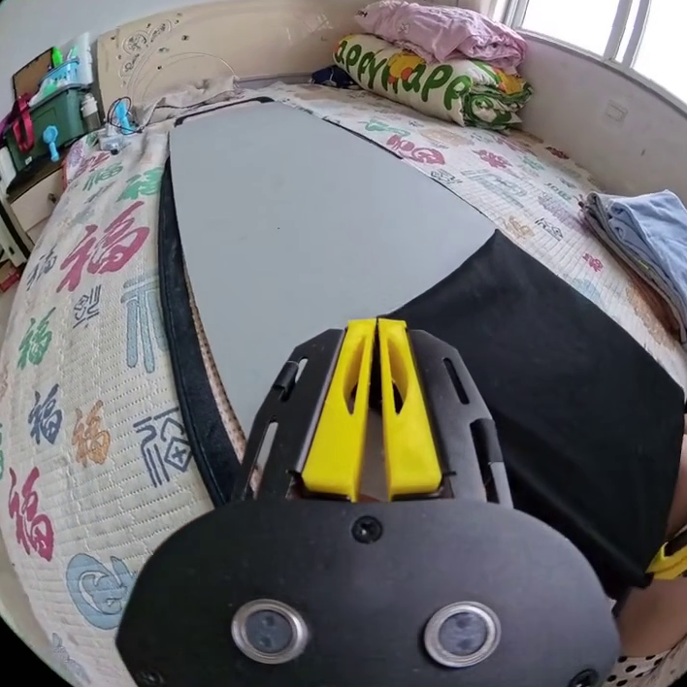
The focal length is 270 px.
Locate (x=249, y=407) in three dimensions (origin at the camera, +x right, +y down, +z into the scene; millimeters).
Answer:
(-96, 65, 269)

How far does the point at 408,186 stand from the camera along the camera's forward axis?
490 millimetres

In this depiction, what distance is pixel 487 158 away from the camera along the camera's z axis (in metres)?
0.705

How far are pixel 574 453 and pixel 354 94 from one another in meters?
1.811

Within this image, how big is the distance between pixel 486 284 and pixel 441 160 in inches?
21.40

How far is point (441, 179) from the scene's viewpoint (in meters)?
0.554

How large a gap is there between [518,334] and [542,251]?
0.289 meters

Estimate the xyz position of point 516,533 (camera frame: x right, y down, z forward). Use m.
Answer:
(0.035, 0.042, 0.043)

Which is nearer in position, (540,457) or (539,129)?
(540,457)

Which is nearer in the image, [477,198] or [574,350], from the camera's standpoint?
[574,350]

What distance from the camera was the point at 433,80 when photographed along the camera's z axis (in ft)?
2.712

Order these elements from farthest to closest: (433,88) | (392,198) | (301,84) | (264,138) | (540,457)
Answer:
(301,84) → (433,88) → (264,138) → (392,198) → (540,457)

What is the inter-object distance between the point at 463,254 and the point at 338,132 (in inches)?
23.83

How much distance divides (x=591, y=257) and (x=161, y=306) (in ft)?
2.839

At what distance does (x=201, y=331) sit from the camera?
0.319m

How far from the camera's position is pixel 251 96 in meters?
1.062

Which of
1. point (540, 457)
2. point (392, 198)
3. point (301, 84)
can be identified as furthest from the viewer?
point (301, 84)

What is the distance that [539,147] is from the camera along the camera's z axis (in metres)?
0.957

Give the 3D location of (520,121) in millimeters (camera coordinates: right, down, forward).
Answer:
(1003, -1276, 1010)

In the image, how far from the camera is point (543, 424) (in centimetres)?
24.4

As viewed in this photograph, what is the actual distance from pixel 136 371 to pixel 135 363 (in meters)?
0.012

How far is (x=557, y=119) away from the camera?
865mm

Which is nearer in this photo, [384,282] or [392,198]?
[384,282]
